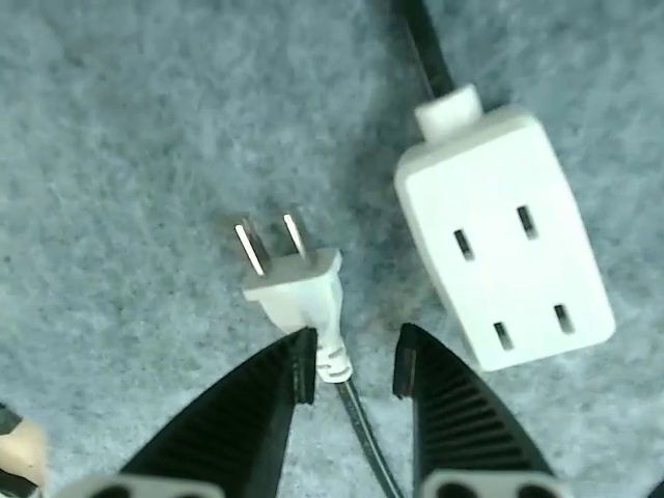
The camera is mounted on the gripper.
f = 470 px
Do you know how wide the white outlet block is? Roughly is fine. Best guess: 0.03 m.
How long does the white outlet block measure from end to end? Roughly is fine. It's 0.06 m long.
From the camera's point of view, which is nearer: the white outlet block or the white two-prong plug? the white outlet block
